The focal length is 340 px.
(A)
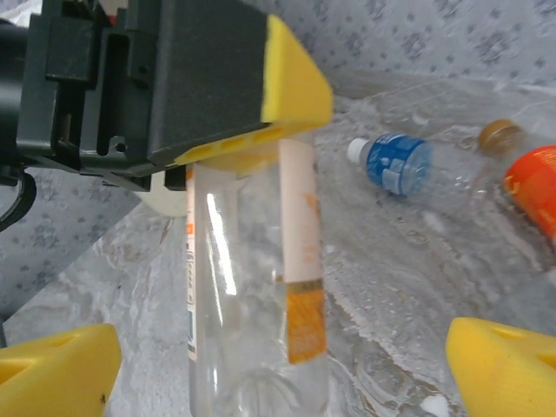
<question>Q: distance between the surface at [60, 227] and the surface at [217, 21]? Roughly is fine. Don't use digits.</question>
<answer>Sixty centimetres</answer>
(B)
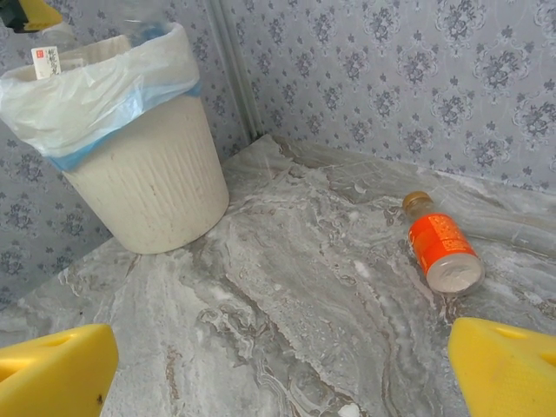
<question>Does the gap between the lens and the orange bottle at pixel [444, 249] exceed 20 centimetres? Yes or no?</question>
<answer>Yes</answer>
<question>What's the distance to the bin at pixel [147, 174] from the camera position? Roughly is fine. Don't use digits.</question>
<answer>Forty-eight centimetres</answer>
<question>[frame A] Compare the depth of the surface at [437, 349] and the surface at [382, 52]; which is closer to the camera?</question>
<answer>The surface at [437, 349]</answer>
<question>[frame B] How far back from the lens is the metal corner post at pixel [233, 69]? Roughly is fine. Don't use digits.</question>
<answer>Eighty centimetres</answer>
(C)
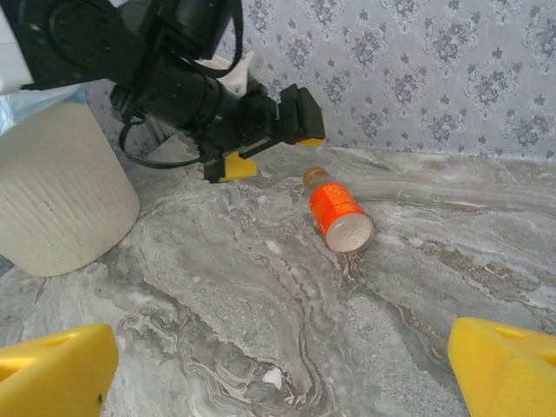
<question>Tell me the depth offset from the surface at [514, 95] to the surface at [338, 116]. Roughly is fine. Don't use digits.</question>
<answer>Fifteen centimetres</answer>
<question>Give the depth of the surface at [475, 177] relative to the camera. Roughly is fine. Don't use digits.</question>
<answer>Forty-eight centimetres</answer>
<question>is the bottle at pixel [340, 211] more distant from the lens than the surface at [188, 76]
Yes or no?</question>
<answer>Yes</answer>
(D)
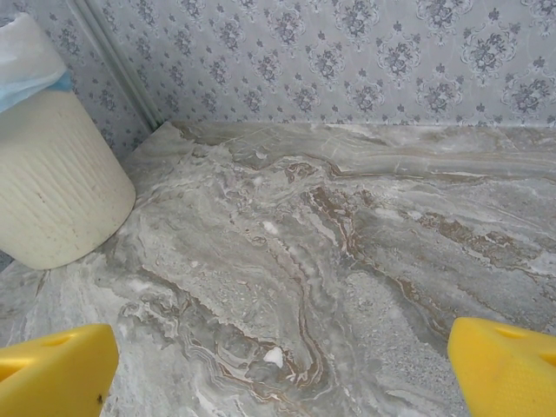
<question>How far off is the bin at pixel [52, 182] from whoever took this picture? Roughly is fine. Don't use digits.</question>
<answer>Forty-six centimetres</answer>
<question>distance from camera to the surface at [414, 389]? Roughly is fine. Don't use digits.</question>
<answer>Twenty-eight centimetres</answer>
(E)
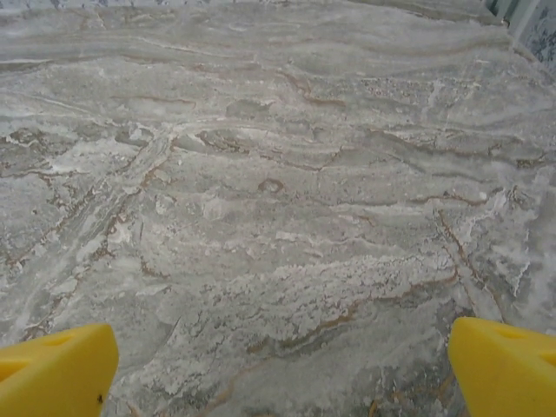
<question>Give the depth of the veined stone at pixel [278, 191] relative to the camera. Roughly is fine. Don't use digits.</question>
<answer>Twenty centimetres</answer>
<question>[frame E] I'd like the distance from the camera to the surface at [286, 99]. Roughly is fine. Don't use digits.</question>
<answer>Twenty-five centimetres</answer>
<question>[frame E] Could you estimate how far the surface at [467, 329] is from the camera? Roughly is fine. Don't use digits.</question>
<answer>Eight centimetres</answer>
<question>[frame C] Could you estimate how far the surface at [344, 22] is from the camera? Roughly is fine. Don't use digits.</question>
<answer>Fifty centimetres</answer>
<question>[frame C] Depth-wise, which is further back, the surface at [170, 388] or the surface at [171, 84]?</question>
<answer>The surface at [170, 388]</answer>
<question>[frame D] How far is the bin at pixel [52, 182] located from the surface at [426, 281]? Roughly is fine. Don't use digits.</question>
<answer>Forty-nine centimetres</answer>
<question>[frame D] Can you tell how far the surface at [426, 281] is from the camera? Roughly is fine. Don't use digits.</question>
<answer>Thirty-five centimetres</answer>
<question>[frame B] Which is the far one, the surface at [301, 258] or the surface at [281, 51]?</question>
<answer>The surface at [281, 51]</answer>
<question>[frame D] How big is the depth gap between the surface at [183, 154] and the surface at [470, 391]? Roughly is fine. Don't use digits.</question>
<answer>Sixty centimetres</answer>
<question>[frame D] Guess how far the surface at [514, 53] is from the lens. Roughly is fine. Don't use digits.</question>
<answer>Forty-four centimetres</answer>
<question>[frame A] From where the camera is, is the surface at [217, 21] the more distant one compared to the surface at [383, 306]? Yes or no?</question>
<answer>No</answer>
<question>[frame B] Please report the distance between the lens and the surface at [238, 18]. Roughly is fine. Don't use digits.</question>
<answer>Seventy-two centimetres</answer>
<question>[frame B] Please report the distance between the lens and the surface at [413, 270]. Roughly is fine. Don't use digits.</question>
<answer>Forty-three centimetres</answer>
